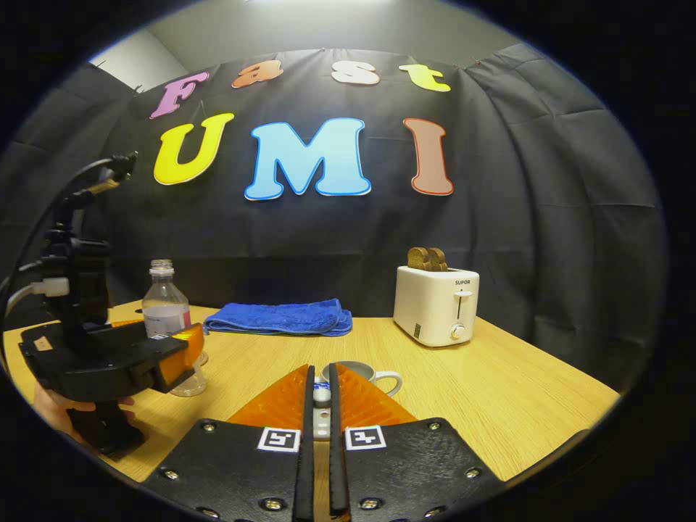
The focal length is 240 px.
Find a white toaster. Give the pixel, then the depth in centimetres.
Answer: column 436, row 313, 40.8 centimetres
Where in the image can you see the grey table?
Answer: not in this picture
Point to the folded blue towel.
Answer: column 282, row 318
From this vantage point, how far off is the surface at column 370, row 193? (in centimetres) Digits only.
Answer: 63.5
